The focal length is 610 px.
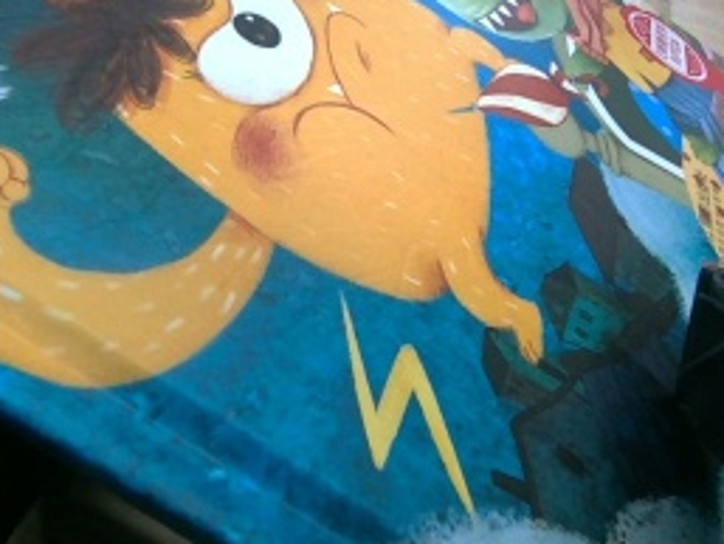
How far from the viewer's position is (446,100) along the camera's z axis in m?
0.095

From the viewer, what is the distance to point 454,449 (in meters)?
0.067

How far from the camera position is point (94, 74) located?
0.217 ft

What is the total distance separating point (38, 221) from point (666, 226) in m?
0.095

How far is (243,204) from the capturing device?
0.066 m

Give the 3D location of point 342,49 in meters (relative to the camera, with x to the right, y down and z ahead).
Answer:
(-0.003, -0.033, 0.088)

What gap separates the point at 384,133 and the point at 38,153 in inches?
1.69

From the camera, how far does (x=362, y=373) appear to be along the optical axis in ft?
0.219

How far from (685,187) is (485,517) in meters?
0.083

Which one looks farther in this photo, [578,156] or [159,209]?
[578,156]

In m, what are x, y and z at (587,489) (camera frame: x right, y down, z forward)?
(0.024, 0.023, 0.066)

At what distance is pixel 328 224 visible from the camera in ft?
0.227

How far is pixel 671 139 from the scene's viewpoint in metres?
0.127

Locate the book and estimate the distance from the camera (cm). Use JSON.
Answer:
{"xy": [297, 198], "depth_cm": 6.9}

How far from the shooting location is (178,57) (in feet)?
0.238

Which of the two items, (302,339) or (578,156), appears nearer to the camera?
(302,339)

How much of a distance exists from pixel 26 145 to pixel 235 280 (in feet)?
0.081
